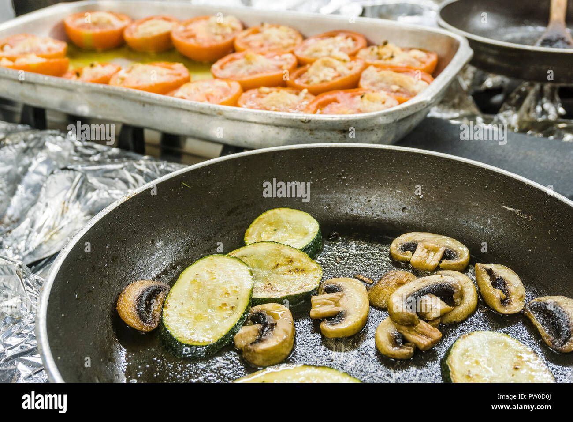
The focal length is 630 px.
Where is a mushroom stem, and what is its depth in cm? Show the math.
Pixel: (420, 334)
Edges: (396, 328), (439, 339)
Span in the image = sqrt((439 - 396)^2 + (339 - 328)^2) = 44 px
True span ≈ 2.0 cm
Depth = focal length * true span / span in the image = 630 * 2.0 / 44 = 28.6 cm
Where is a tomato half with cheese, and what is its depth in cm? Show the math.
Pixel: (351, 101)
Edges: (307, 106), (396, 100)
Span in the image = sqrt((396 - 307)^2 + (106 - 100)^2) = 89 px
True span ≈ 5.9 cm
Depth = focal length * true span / span in the image = 630 * 5.9 / 89 = 41.8 cm
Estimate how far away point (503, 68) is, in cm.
44.3
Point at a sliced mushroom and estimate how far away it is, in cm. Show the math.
Pixel: (429, 251)
Edges: (390, 245), (469, 257)
Span in the image = sqrt((469 - 390)^2 + (257 - 245)^2) = 80 px
True span ≈ 4.1 cm
Depth = focal length * true span / span in the image = 630 * 4.1 / 80 = 32.3 cm
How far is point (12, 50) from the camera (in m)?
0.491
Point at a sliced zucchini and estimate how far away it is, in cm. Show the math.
Pixel: (298, 374)
Edges: (235, 379), (358, 379)
Span in the image = 358 - 235 = 123 px
True span ≈ 5.1 cm
Depth = focal length * true span / span in the image = 630 * 5.1 / 123 = 26.1 cm
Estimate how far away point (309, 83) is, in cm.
45.3
